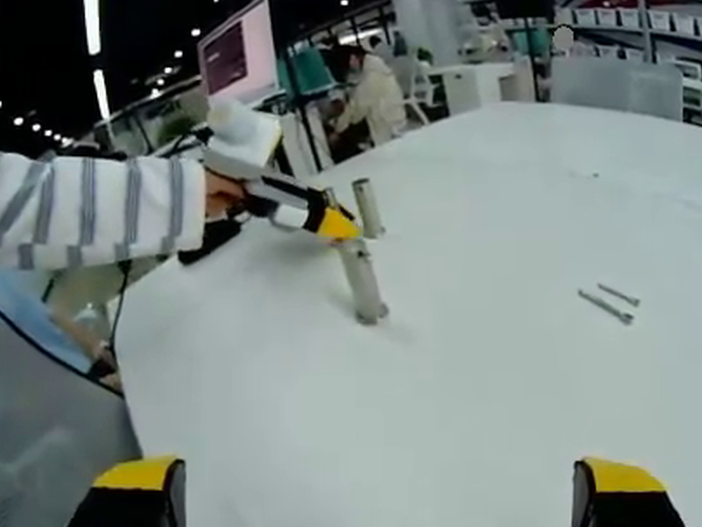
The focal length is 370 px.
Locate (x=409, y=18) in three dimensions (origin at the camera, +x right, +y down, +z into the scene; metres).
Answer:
(0.863, -3.963, 4.894)

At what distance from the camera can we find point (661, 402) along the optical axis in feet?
0.47

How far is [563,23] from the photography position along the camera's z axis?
365.4 centimetres

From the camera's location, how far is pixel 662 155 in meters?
0.44

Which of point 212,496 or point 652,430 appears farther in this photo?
point 212,496

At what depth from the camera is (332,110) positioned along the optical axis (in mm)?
2386

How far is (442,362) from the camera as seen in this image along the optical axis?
0.754 feet

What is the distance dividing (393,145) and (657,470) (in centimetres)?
76.2

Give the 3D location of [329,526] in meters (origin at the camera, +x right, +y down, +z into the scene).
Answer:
(-0.013, 0.132, 0.152)

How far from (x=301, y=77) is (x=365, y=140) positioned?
744 mm

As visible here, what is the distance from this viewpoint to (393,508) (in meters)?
0.15

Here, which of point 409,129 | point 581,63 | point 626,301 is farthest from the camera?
point 409,129

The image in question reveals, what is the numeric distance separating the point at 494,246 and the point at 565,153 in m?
0.33

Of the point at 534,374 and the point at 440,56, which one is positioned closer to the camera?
the point at 534,374

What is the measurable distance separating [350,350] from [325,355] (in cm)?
1.9

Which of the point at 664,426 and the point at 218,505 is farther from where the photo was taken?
the point at 218,505

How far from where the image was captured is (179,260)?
0.51 meters

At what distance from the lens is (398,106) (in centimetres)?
235.6

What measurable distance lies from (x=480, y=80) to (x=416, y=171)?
312.7 cm

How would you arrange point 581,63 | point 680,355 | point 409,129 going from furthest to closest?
point 409,129
point 581,63
point 680,355

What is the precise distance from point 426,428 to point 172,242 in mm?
299

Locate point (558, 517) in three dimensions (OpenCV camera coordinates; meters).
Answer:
(0.097, 0.116, 0.120)

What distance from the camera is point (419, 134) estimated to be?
2.697ft
